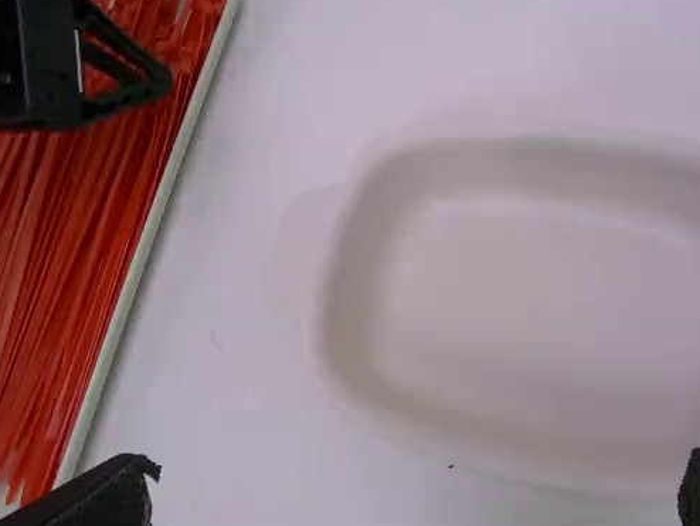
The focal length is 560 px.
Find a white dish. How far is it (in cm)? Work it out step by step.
Location: (560, 312)
Edge pixels: (557, 484), (561, 139)
Size in pixels = √((561 − 557)² + (484 − 139)²) = 345 px
Real size ≈ 14.6 cm
Distance from the camera = focal length × real size / size in pixels = 560 × 14.6 / 345 = 23.7 cm
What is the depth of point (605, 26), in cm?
30.0
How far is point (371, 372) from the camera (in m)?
0.261
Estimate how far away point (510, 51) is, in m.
0.309
